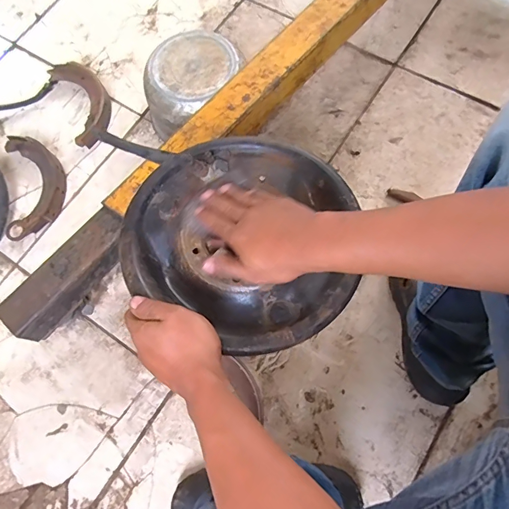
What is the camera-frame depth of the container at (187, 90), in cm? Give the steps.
Edge pixels: (153, 129), (236, 48)
Real span parallel to the image plane ~ 23.9 cm
Span in the image = sqrt((236 - 153)**2 + (129 - 48)**2) = 116 px
Focal length ~ 410 px
Depth = focal length * real span / span in the image = 410 * 23.9 / 116 = 84.5 cm
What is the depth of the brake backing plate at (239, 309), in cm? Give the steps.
Edge pixels: (123, 276), (361, 277)
Real span parallel to the image plane ~ 26.9 cm
Span in the image = sqrt((361 - 123)**2 + (277 - 276)**2) = 238 px
Depth = focal length * real span / span in the image = 410 * 26.9 / 238 = 46.3 cm
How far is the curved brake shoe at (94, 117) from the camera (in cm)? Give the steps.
Edge pixels: (58, 64), (91, 147)
Real span parallel to the image plane ~ 20.0 cm
Span in the image = sqrt((91 - 58)**2 + (147 - 64)**2) = 89 px
Depth = focal length * real span / span in the image = 410 * 20.0 / 89 = 92.1 cm
